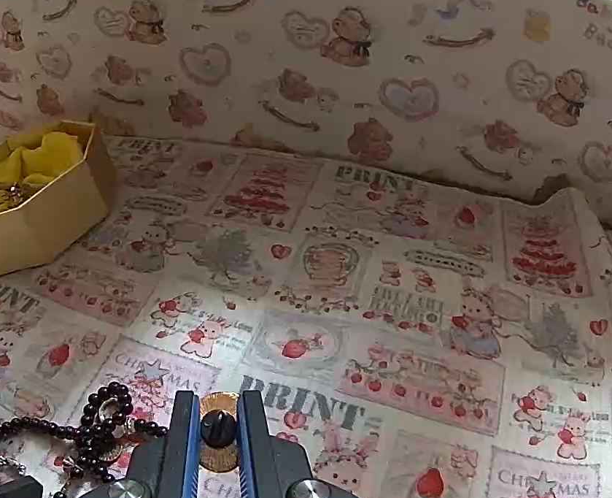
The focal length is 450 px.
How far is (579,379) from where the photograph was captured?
0.588 ft

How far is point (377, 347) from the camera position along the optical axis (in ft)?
0.64

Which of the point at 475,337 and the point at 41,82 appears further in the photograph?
the point at 41,82

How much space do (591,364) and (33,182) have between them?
1.170 feet

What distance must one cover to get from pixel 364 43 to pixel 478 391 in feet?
0.63

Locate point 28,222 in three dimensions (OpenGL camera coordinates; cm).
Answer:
(-14.8, 1.7, -20.7)

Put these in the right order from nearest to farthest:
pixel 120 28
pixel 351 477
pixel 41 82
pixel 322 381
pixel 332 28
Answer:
1. pixel 351 477
2. pixel 322 381
3. pixel 332 28
4. pixel 120 28
5. pixel 41 82

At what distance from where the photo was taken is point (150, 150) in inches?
12.75

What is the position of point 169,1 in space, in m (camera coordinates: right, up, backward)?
(-0.078, 0.160, -0.244)

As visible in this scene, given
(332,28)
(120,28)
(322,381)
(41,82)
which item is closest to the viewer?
(322,381)

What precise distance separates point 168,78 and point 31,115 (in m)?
0.16

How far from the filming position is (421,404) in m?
0.17

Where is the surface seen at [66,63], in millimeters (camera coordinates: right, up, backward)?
(-180, 152, -295)

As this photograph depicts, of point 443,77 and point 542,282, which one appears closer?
point 542,282

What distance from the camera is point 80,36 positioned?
0.27m

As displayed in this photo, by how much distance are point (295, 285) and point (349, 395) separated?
65 mm

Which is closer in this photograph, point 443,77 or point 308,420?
point 308,420

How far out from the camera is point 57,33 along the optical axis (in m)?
0.27

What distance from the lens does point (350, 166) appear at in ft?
0.98

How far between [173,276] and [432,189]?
17.1 centimetres

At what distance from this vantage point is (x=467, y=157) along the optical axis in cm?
27.5

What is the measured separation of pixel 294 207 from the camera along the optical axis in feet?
0.88

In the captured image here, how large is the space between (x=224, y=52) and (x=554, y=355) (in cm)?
25.7
